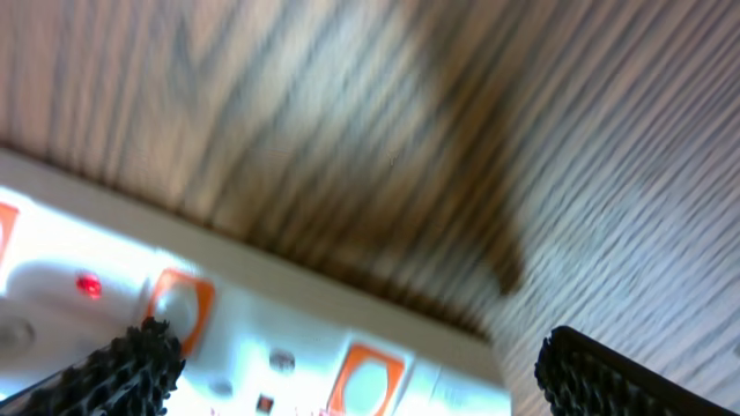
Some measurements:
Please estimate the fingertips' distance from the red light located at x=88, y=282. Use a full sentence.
Distance from the claw tips to the red light located at x=88, y=282 is estimated at 7.3 cm.
